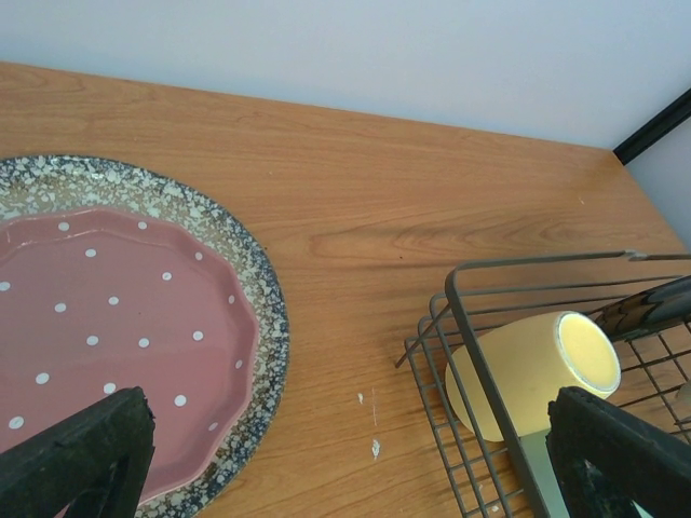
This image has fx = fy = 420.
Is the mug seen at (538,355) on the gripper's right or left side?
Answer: Right.
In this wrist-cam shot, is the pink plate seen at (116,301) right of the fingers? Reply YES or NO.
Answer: NO.
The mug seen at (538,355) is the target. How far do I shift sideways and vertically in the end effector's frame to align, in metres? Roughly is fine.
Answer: Right 0.12 metres / down 0.10 metres.
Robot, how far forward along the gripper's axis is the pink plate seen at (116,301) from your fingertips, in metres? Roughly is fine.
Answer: ~0.17 metres.
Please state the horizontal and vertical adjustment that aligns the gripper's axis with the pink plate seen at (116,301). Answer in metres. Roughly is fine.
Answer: Left 0.15 metres / down 0.07 metres.
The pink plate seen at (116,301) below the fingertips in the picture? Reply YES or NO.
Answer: NO.
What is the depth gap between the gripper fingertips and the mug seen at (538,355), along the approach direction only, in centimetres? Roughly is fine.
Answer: ~15 centimetres.
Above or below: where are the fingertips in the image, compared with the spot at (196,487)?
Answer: Above.
